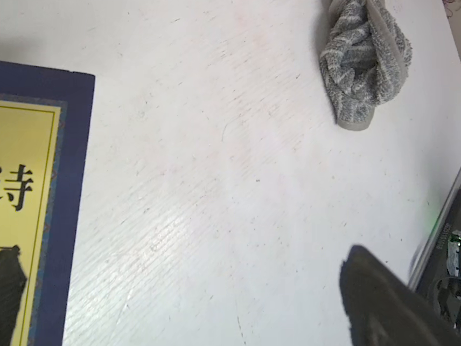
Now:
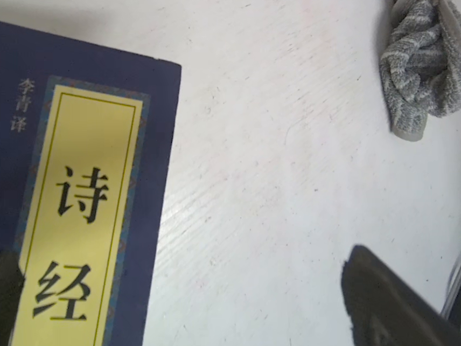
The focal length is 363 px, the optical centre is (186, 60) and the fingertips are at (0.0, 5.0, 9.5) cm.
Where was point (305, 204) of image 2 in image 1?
[247, 193]
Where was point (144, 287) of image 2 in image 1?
[67, 260]
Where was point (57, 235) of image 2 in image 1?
out of view
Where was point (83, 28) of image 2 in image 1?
[17, 51]
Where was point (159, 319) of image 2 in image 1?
[102, 299]
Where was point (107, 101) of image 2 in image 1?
[30, 109]
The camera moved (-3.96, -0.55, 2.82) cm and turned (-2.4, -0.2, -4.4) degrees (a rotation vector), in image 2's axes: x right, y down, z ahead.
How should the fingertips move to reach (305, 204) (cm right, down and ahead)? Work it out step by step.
In image 1: (247, 193)
Lens distortion: small
Corrected for the turn = (247, 193) rotated by (2.4, 0.2, 4.4) degrees = (238, 180)
Parallax in x = 238 - 305 = -67 px
Pixels from centre = 238 - 186 = 52 px
Depth = (focal length * move right - pixels from centre * move ahead) / parallax = (363 * (-3.96) - 52 * 2.82) / (-67) = (-1437.48 - 146.64) / (-67) = -1584.12 / (-67) = 23.6 cm
Right of the camera: about 7.8 cm
Down from the camera: about 8.8 cm
Offset = (right, down, depth) - fingertips = (7.8, 8.8, 23.6) - (0.0, 5.0, 9.5) = (7.8, 3.8, 14.1) cm
Between the fingers? no
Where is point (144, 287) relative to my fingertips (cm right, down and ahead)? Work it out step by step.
In image 1: (67, 260)
Lens distortion: small
Corrected for the turn = (67, 260) rotated by (2.4, 0.2, 4.4) degrees = (57, 231)
Parallax in x = 57 - 144 = -87 px
Pixels from centre = 57 - 186 = -129 px
Depth = (focal length * move right - pixels from centre * move ahead) / parallax = (363 * (-3.96) - (-129) * 2.82) / (-87) = (-1437.48 - (-363.78)) / (-87) = -1073.7 / (-87) = 12.3 cm
Right of the camera: about -1.4 cm
Down from the camera: about 7.2 cm
Offset = (right, down, depth) - fingertips = (-1.4, 7.2, 12.3) - (0.0, 5.0, 9.5) = (-1.4, 2.2, 2.8) cm
Between the fingers? no
